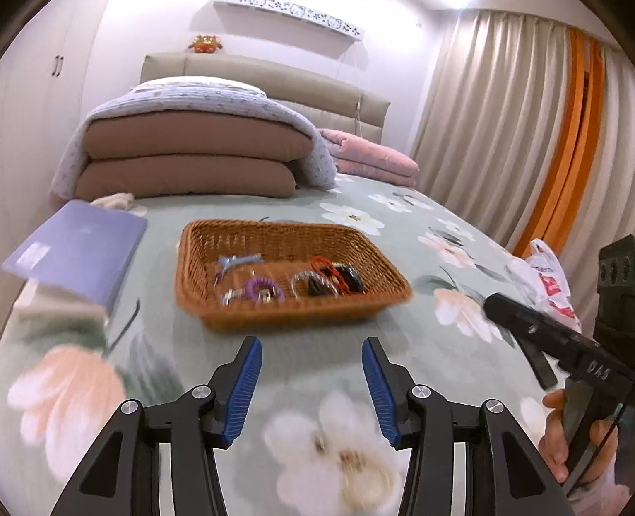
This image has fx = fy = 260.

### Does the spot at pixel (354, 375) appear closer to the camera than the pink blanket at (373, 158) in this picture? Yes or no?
yes

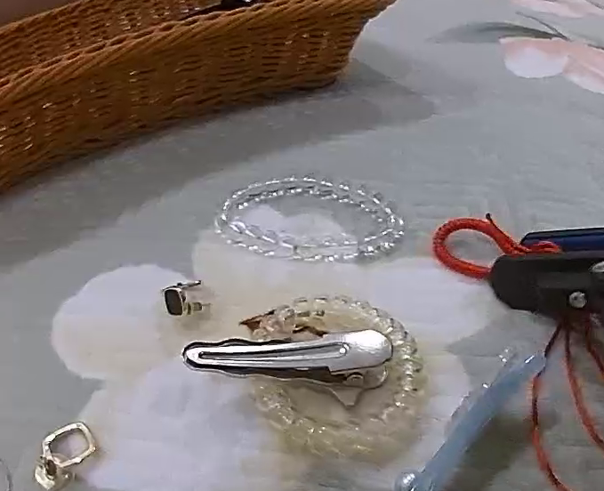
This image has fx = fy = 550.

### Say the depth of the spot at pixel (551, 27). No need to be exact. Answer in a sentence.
The distance from the camera to the spot at pixel (551, 27) comes out to 51 centimeters.

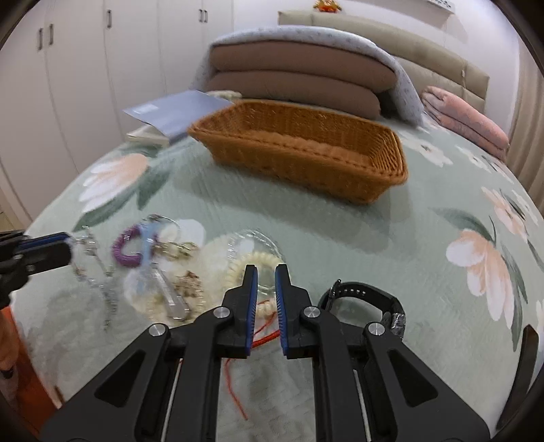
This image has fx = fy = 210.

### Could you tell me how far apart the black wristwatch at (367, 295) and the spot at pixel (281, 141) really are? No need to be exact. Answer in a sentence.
Taking depth into account, the black wristwatch at (367, 295) and the spot at pixel (281, 141) are 28 centimeters apart.

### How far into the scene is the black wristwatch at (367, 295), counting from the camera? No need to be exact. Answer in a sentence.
Along the camera's viewing axis, the black wristwatch at (367, 295) is 14 centimeters out.

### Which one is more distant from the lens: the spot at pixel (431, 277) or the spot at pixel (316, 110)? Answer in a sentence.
Given the spot at pixel (431, 277) and the spot at pixel (316, 110), the farther one from the lens is the spot at pixel (316, 110).

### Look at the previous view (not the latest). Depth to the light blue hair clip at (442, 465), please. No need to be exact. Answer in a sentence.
The camera depth at the light blue hair clip at (442, 465) is 12 centimeters.

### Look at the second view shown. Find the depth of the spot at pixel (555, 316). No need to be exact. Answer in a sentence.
From where the picture was taken, the spot at pixel (555, 316) is about 17 centimeters away.

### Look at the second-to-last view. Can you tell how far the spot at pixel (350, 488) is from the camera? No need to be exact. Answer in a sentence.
From the lens, the spot at pixel (350, 488) is about 12 centimeters away.

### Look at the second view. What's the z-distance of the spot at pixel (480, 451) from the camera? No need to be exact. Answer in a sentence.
The range from the camera to the spot at pixel (480, 451) is 13 centimeters.

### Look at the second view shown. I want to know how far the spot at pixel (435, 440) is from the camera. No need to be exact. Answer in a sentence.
The spot at pixel (435, 440) appears at a camera distance of 13 centimeters.

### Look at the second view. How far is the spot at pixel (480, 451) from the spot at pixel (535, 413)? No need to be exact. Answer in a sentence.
Measured point to point, the spot at pixel (480, 451) and the spot at pixel (535, 413) are 2 centimeters apart.

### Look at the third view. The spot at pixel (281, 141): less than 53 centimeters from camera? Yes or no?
yes

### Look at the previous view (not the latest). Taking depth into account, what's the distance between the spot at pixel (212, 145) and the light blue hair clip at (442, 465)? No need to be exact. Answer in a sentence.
A straight line from the spot at pixel (212, 145) to the light blue hair clip at (442, 465) would be 20 centimeters long.

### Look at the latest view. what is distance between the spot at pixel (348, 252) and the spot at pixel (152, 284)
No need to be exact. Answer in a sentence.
Between the spot at pixel (348, 252) and the spot at pixel (152, 284), the distance is 19 centimeters.

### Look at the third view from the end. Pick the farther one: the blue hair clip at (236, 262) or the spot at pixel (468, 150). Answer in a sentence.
Measured from the camera, the farther of the blue hair clip at (236, 262) and the spot at pixel (468, 150) is the spot at pixel (468, 150).

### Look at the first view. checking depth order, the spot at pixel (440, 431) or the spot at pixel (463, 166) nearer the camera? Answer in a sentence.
Of the two, the spot at pixel (440, 431) and the spot at pixel (463, 166), the one nearest the camera is the spot at pixel (440, 431).

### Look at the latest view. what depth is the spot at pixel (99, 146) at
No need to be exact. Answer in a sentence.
In camera coordinates, the spot at pixel (99, 146) has a depth of 85 centimeters.

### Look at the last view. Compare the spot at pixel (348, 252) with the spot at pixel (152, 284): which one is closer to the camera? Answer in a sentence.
Out of the spot at pixel (348, 252) and the spot at pixel (152, 284), closest to the camera is the spot at pixel (152, 284).

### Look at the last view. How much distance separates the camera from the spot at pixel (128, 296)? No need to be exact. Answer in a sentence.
From where the picture was taken, the spot at pixel (128, 296) is about 15 centimeters away.

